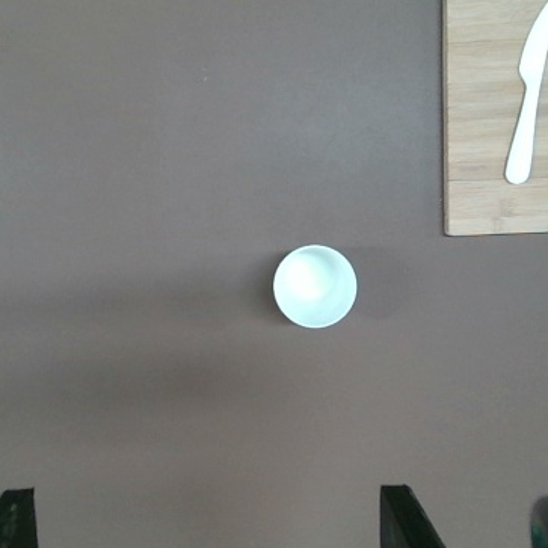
breadth of the cup: 3.1in
the cup camera range: 23.7in
